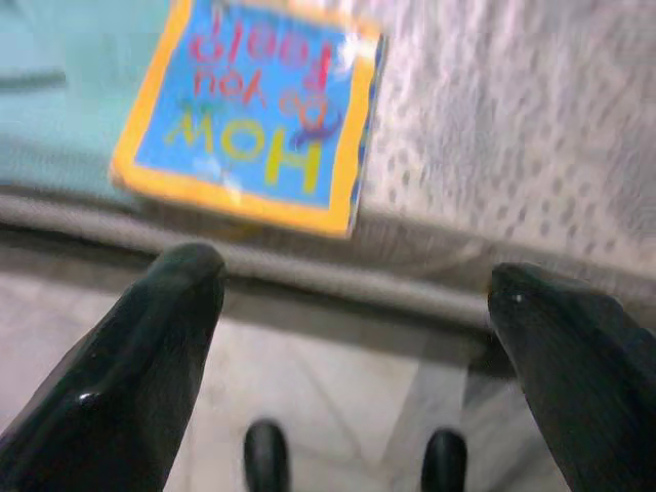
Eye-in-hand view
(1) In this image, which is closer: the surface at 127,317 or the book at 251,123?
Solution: The surface at 127,317
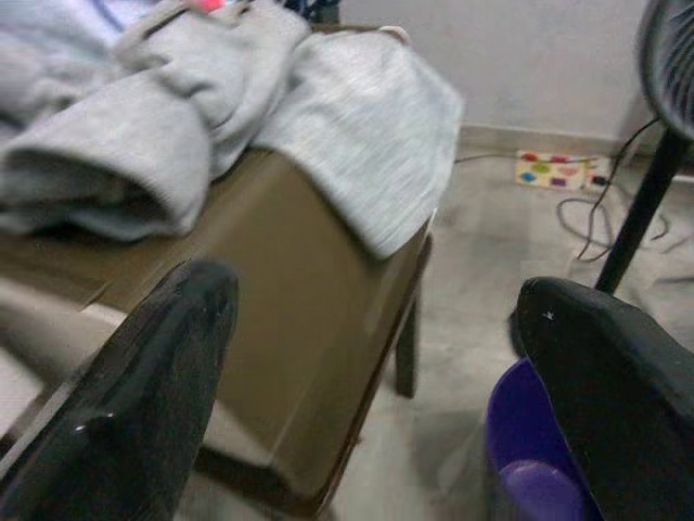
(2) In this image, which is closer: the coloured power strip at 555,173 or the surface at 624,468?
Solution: The surface at 624,468
